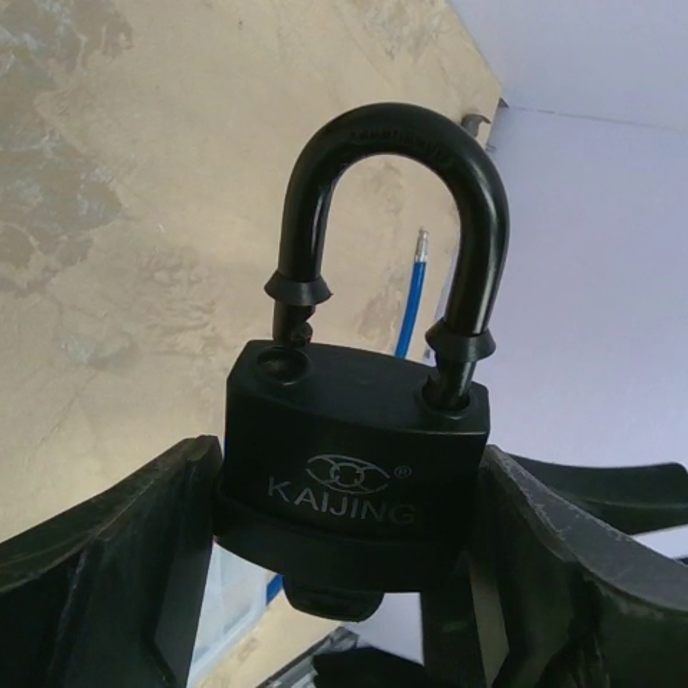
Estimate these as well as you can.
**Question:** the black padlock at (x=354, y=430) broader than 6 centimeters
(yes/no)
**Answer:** No

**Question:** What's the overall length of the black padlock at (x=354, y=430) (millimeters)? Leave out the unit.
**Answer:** 102

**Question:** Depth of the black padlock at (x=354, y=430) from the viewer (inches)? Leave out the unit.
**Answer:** 4.5

